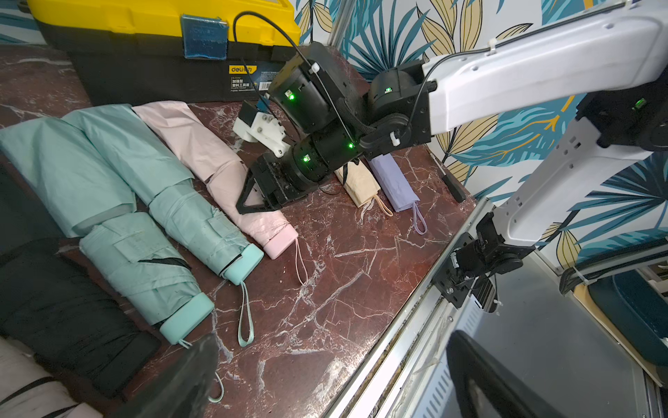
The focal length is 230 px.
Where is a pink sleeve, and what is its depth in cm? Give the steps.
Pixel: (180, 134)
Edge pixels: (158, 101), (288, 247)
Size in the image = √((288 - 158)² + (247 - 101)²) = 195 px
True size ≈ 32.4 cm
Depth = focal length · true size / size in the image = 230 · 32.4 / 195 = 38.2 cm
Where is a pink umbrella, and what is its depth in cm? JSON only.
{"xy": [259, 226], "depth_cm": 35.1}
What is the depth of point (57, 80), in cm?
37.7
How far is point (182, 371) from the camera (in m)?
0.07
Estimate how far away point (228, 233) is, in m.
0.33
